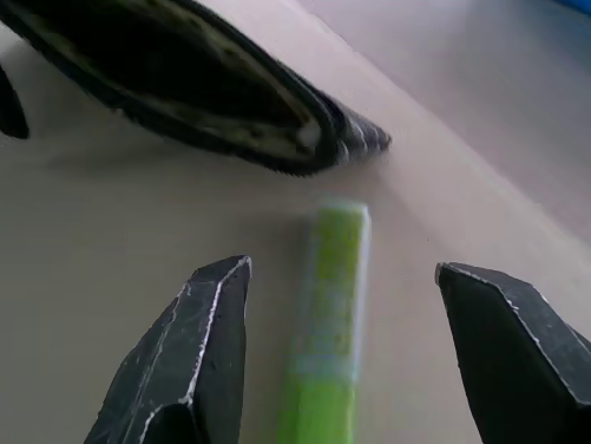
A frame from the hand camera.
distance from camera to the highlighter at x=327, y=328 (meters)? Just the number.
0.160

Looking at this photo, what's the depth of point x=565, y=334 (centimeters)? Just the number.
6.6

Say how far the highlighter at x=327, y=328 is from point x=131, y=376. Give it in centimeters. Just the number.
10.3

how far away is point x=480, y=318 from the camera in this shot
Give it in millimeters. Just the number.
80

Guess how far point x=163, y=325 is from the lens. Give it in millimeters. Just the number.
70

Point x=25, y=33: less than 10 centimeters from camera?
No

